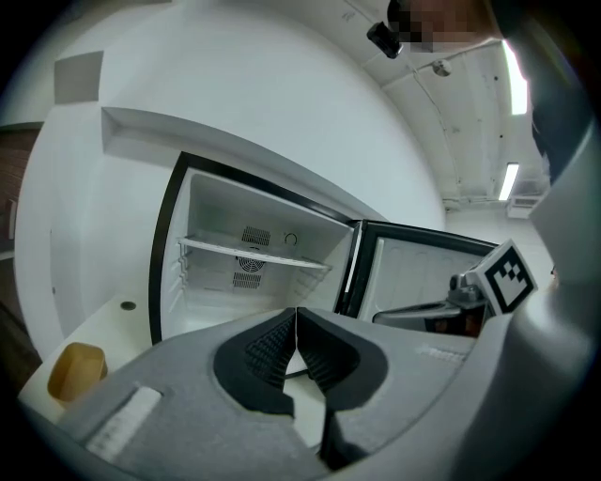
The distance between the lens and the spot at pixel (315, 115) is 58 centimeters.
The distance from the camera to the spot at pixel (356, 145) is 73 centimeters.
Looking at the spot at pixel (385, 251) and the spot at pixel (371, 334), what sits nearer the lens is the spot at pixel (371, 334).
Comparing the spot at pixel (214, 227) and the spot at pixel (414, 238), the more distant object is the spot at pixel (214, 227).
